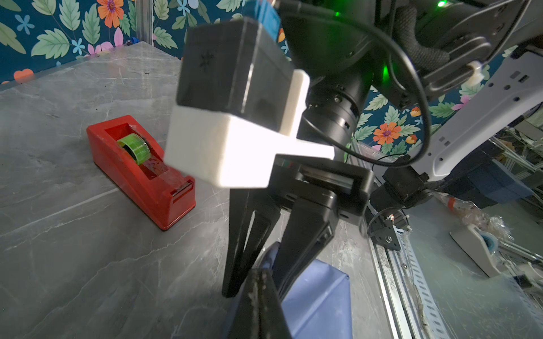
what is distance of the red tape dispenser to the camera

Around 24.8 cm.

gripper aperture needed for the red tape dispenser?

Around 7.6 cm.

